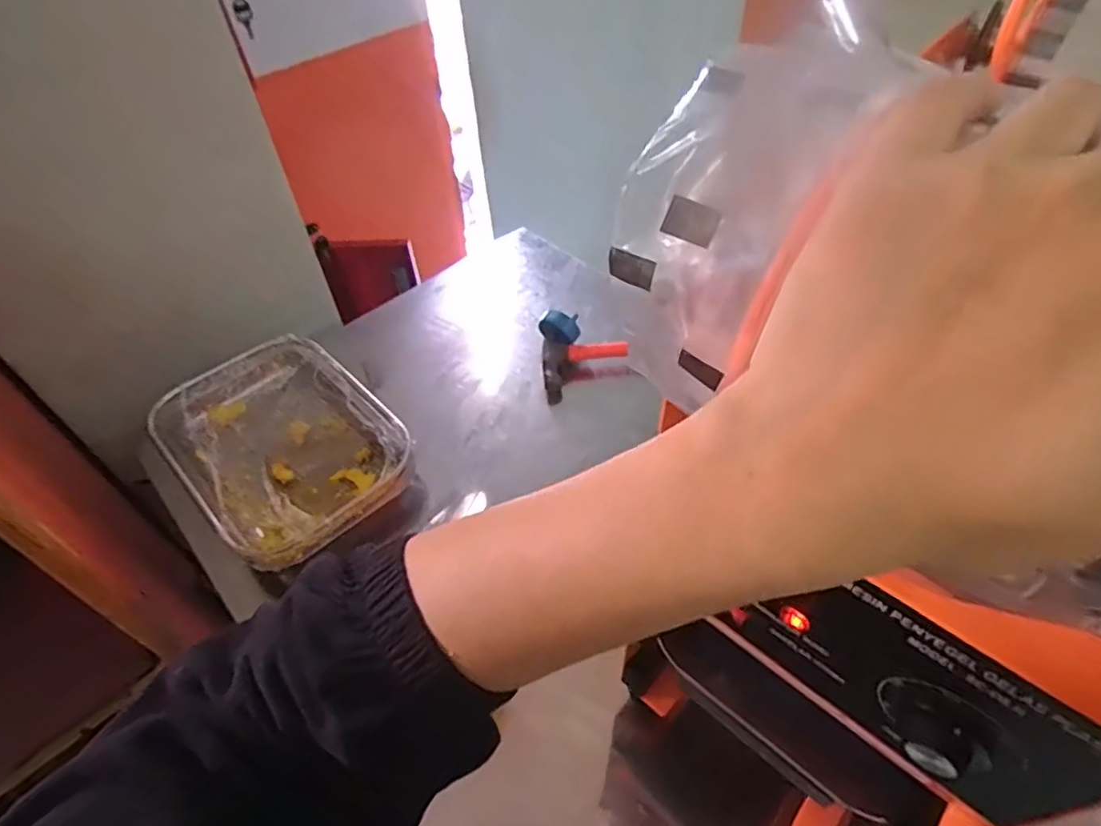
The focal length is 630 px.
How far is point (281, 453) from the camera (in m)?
0.718
